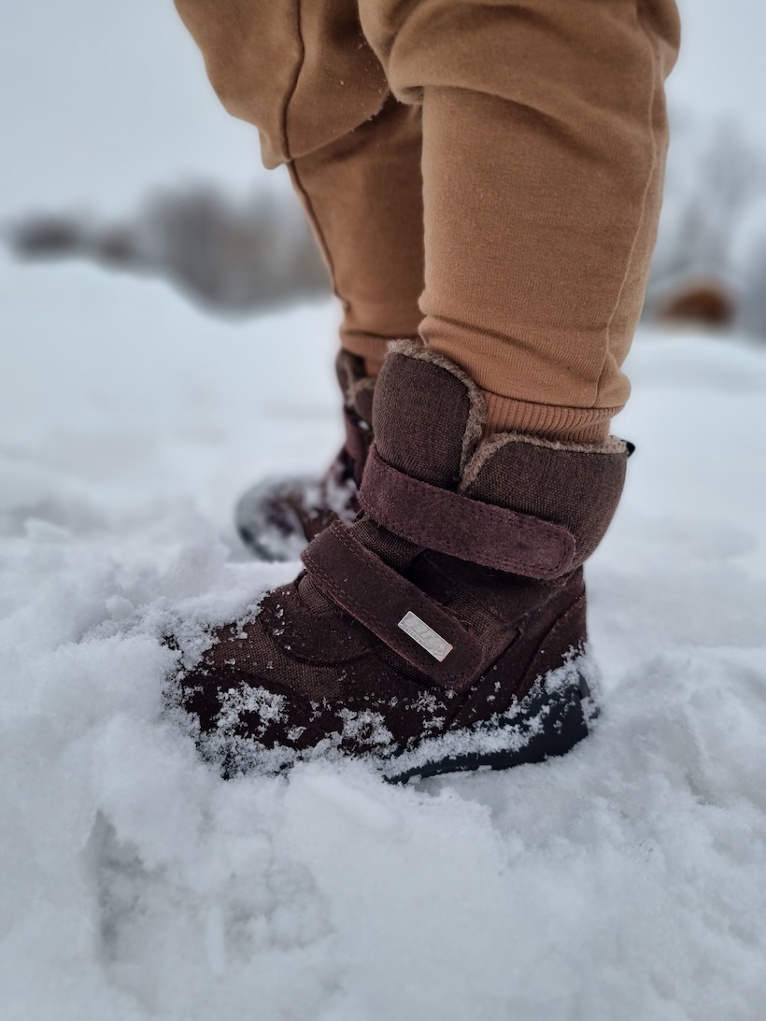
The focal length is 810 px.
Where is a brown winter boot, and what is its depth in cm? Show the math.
Pixel: (424, 600)
Edge pixels: (228, 774), (608, 440)
Span in the image = √((608 - 228)² + (774 - 440)²) = 506 px
Physical span ≈ 20.8 cm
Distance from the camera = focal length × physical span / span in the image = 810 × 20.8 / 506 = 33.3 cm
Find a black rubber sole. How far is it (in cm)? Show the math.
Pixel: (509, 736)
Edge pixels: (386, 779), (594, 703)
Span in the image = √((594 - 386)² + (779 - 703)²) = 221 px
Physical span ≈ 9.6 cm
Distance from the camera = focal length × physical span / span in the image = 810 × 9.6 / 221 = 35.2 cm
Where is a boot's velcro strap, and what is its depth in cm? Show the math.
Pixel: (462, 524)
Edge pixels: (362, 487), (571, 562)
Span in the image = √((571 - 362)² + (562 - 487)²) = 222 px
Physical span ≈ 8.8 cm
Distance from the camera = focal length × physical span / span in the image = 810 × 8.8 / 222 = 32.1 cm
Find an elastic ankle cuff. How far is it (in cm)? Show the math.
Pixel: (547, 419)
Edge pixels: (488, 413), (608, 427)
Span in the image = √((608 - 488)² + (427 - 413)²) = 121 px
Physical span ≈ 4.9 cm
Distance from the camera = focal length × physical span / span in the image = 810 × 4.9 / 121 = 32.8 cm
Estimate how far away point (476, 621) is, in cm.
33.7
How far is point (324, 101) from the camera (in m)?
0.389
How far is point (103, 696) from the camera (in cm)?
31.2
